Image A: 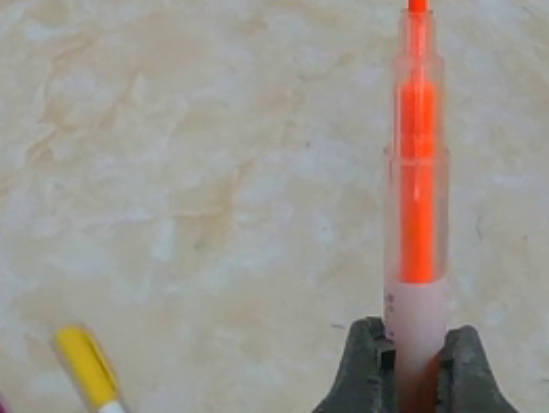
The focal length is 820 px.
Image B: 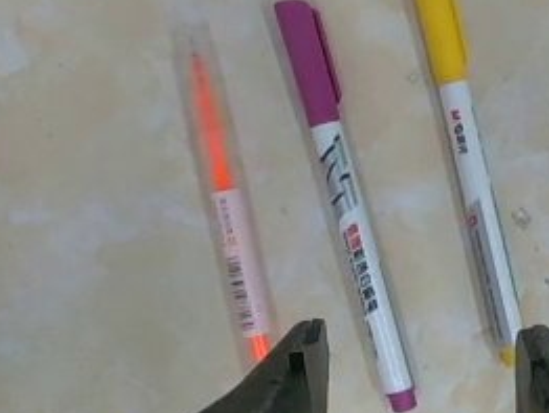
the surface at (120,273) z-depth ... 0.280 meters.
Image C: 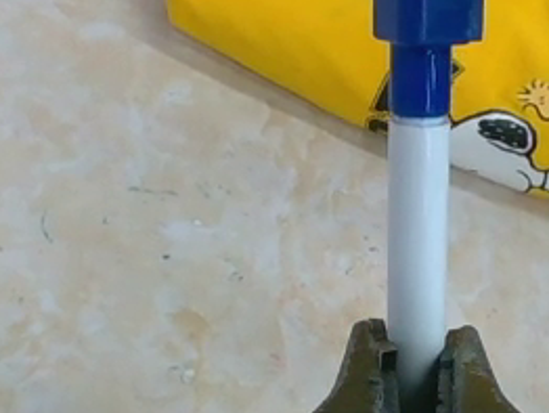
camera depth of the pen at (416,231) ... 0.116 meters.
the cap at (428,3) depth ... 0.103 meters.
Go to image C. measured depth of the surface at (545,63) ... 0.465 meters.
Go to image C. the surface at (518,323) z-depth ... 0.439 meters.
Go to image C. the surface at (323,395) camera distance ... 0.400 meters.
